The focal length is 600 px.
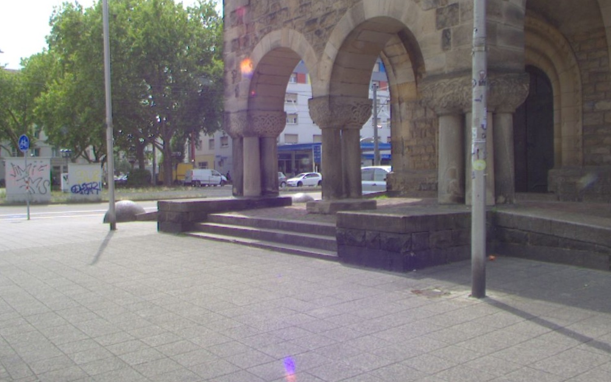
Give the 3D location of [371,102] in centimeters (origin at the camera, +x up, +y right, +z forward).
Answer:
(161, 123, 1142)

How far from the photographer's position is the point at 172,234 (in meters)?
12.1

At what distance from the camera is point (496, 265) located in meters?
7.71

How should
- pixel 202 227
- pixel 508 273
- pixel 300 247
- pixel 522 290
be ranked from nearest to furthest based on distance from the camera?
pixel 522 290 < pixel 508 273 < pixel 300 247 < pixel 202 227

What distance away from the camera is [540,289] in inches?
251

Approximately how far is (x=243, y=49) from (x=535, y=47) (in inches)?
261

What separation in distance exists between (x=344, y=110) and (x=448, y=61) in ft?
8.81

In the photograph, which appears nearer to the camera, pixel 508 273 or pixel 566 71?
pixel 508 273

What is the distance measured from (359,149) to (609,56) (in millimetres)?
5437

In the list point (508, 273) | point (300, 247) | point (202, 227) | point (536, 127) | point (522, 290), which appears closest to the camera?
point (522, 290)

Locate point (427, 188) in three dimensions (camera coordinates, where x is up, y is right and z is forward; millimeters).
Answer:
(78, 3165, 16012)

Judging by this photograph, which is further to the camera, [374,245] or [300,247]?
[300,247]

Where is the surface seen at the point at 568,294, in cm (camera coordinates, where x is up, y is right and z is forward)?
(-99, 261, 621)

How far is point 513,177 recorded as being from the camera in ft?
29.0

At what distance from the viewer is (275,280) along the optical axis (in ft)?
23.5

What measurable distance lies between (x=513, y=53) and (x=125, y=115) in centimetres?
5685

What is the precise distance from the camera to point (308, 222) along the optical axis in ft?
32.8

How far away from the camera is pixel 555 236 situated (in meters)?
7.63

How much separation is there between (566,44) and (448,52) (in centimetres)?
563

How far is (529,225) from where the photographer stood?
795 cm

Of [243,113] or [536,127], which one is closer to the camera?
[243,113]

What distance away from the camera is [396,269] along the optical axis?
289 inches

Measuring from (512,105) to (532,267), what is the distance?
2.38 metres
